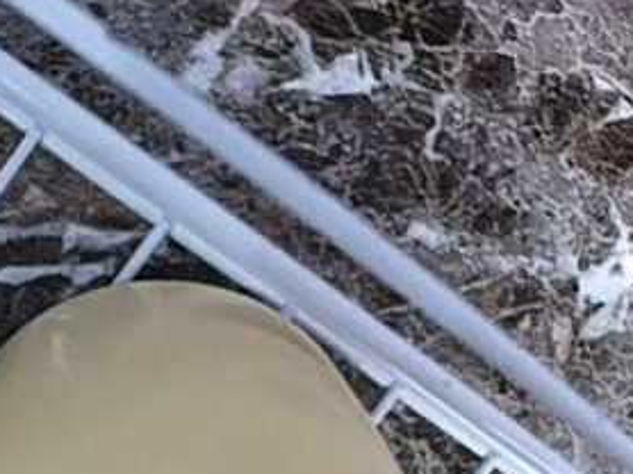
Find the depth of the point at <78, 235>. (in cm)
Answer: 16.2 centimetres
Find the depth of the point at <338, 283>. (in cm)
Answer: 17.7 centimetres
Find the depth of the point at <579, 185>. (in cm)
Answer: 18.7 centimetres
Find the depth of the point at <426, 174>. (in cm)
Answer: 17.7 centimetres
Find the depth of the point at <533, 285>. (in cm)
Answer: 18.9 centimetres
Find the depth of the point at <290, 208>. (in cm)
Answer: 17.1 centimetres
